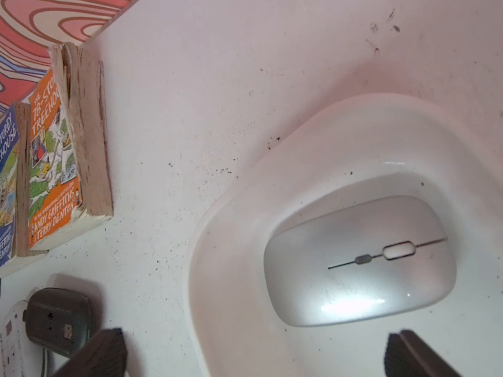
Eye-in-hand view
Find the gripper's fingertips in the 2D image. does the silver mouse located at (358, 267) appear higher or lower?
The silver mouse located at (358, 267) is higher in the 2D image.
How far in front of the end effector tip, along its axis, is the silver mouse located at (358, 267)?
Moving straight along its axis, the tool tip reaches the level of the silver mouse located at (358, 267) after 7.2 centimeters.
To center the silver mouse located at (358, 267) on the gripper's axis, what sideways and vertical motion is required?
Aligning the claw with the silver mouse located at (358, 267) in the gripper's own frame takes 5.5 centimeters to the right and 3.3 centimeters down.
